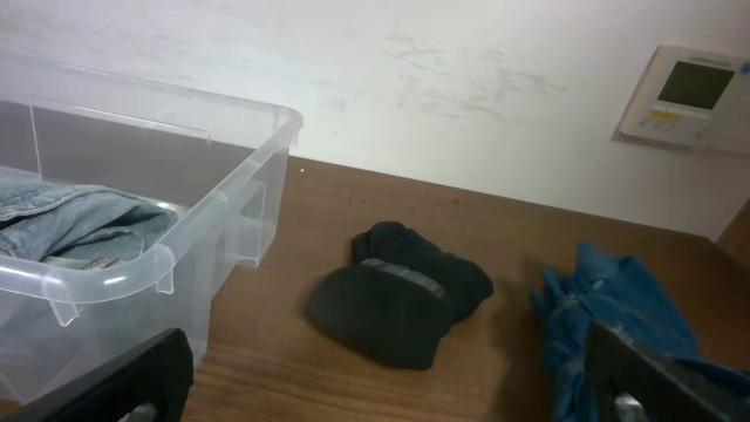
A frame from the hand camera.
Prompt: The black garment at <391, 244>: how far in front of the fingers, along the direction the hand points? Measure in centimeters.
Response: 26.3

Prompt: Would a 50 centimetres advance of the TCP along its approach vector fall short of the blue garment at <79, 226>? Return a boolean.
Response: false

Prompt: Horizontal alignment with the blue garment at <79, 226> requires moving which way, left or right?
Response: left

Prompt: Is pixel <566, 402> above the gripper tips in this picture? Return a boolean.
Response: false

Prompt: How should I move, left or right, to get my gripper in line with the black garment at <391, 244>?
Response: right

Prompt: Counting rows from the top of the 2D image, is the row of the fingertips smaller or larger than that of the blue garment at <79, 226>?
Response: larger

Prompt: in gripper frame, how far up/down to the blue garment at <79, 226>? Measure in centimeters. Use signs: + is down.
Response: 8.1

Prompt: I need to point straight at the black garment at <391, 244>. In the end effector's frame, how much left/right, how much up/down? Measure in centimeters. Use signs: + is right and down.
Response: [1.9, 12.0]

